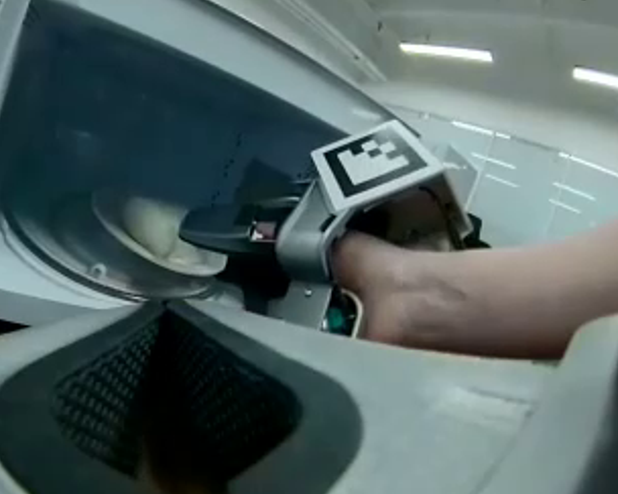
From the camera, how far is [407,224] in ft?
0.704

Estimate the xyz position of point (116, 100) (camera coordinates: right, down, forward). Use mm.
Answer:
(-252, -195, 328)

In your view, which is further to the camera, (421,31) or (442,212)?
(421,31)

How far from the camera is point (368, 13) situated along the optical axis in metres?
3.932

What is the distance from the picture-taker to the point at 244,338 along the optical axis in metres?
0.090

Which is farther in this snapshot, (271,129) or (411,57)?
(411,57)

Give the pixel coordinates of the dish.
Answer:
(145, 228)

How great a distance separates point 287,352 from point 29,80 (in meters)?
0.366

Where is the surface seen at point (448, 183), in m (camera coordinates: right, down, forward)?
(0.080, -0.031, 0.183)

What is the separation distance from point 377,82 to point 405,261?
5.707 meters

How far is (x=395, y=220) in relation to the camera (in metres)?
0.214

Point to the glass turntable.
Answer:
[53,244]

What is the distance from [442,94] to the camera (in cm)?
468.3

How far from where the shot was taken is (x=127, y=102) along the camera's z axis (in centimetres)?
33.9

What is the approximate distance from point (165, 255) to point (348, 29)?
15.526 feet

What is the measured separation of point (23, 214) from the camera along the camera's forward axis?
186 mm

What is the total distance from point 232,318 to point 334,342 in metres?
0.032

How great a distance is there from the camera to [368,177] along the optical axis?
187 millimetres

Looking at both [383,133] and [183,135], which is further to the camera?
[183,135]
